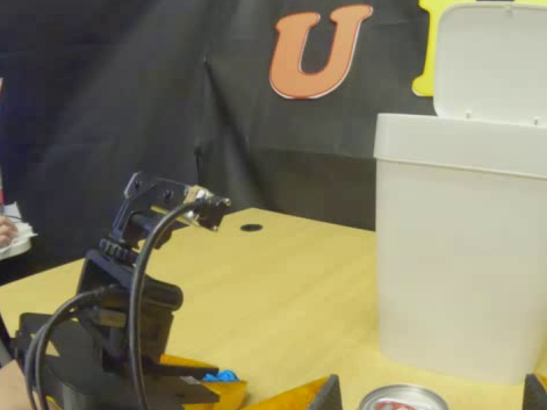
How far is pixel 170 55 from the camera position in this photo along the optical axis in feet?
3.653

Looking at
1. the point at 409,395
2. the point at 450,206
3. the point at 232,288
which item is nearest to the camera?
the point at 409,395

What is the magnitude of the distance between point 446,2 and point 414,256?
70.0cm

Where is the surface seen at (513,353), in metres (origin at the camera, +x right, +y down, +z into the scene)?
(0.230, 0.177, 0.289)

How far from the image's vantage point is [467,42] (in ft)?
1.304

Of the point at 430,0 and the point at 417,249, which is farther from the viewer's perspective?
the point at 430,0

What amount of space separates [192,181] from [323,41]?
2.163ft

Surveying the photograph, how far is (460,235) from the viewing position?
295 millimetres

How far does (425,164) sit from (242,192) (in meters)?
0.916

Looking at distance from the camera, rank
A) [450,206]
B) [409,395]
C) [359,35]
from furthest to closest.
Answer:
[359,35] > [450,206] > [409,395]

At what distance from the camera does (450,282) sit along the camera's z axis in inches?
12.38

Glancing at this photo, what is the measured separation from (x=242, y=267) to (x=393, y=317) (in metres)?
0.384

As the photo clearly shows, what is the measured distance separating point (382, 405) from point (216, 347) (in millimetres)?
294

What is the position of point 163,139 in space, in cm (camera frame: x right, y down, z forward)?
(-38.5, -23.4, 118.0)

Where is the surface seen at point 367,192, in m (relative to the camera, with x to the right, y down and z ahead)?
(0.223, -0.035, 0.859)

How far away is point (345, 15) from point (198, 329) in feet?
2.866

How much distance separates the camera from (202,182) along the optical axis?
1.296m

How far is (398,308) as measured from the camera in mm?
360

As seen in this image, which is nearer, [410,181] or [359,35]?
[410,181]

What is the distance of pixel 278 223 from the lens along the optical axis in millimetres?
996

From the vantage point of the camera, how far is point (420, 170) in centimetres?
30.5

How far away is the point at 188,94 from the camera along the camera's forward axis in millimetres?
1185

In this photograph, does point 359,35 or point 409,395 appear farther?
point 359,35
